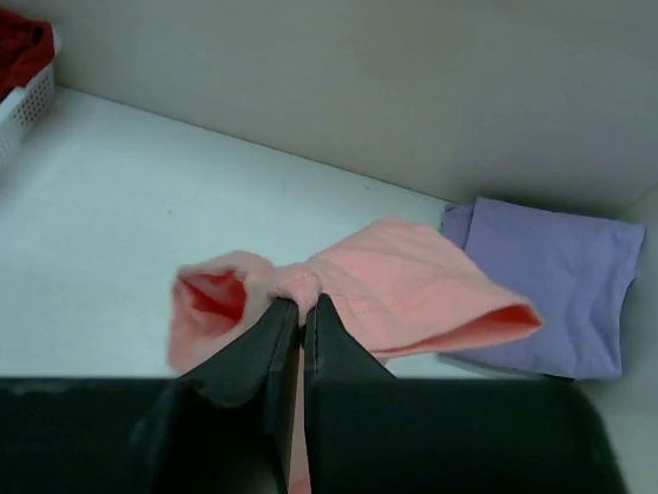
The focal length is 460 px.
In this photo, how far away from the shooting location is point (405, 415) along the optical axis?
33mm

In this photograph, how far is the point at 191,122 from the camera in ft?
2.41

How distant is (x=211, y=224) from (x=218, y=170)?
101mm

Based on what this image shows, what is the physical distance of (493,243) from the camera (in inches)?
25.63

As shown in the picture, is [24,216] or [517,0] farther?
[24,216]

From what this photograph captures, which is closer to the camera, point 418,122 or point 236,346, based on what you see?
point 236,346

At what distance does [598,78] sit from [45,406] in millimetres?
626

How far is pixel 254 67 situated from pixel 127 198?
26.6cm

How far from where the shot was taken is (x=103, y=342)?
0.57 metres

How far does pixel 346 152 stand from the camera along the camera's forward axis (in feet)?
2.33

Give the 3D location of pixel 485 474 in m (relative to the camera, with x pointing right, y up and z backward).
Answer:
(0.010, -0.015, -0.031)

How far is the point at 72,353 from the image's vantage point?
557mm

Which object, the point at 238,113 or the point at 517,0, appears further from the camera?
the point at 238,113

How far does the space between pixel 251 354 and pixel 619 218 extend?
76.3 centimetres

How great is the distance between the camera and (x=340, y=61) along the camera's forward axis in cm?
57.7

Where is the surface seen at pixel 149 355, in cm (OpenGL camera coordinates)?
(-22.5, -13.5, -57.0)

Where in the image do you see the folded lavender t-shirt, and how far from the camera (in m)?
(547, 274), 0.618 m

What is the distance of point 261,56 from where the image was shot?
0.59 metres
